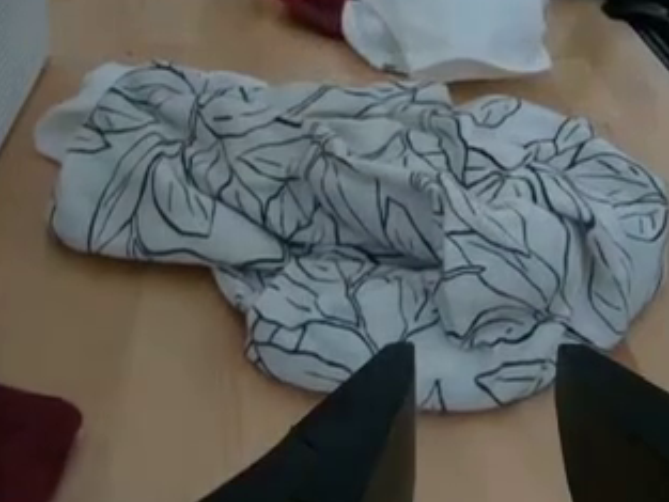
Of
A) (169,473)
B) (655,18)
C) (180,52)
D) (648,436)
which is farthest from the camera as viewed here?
(655,18)

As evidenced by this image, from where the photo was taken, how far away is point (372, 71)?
483 millimetres

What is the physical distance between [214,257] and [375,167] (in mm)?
78

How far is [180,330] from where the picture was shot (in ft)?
0.952

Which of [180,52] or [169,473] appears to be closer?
[169,473]

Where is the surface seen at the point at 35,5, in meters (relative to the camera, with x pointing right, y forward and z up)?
(-0.162, 0.402, 0.134)

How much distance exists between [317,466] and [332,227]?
238 mm

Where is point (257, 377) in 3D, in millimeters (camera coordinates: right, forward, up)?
(-29, 276, -49)

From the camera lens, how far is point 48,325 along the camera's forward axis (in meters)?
0.285

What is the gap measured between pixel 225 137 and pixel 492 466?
7.25 inches

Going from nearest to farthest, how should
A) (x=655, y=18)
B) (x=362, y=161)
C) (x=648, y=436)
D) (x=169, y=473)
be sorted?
(x=648, y=436) → (x=169, y=473) → (x=362, y=161) → (x=655, y=18)

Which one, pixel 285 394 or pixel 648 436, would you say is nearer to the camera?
pixel 648 436

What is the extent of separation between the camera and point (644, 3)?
2.163 feet

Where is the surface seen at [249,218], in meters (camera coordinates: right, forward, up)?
(-0.036, 0.310, 0.014)

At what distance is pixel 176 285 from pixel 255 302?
0.043 m

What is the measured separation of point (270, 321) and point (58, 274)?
0.317 feet

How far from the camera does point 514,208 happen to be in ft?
0.902

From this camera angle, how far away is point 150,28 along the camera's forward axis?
1.607 feet

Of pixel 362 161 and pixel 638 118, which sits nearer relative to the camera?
pixel 362 161

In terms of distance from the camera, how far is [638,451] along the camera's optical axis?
0.233 feet

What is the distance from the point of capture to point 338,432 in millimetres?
74

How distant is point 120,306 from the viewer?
297 millimetres

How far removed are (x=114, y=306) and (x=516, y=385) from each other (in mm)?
166
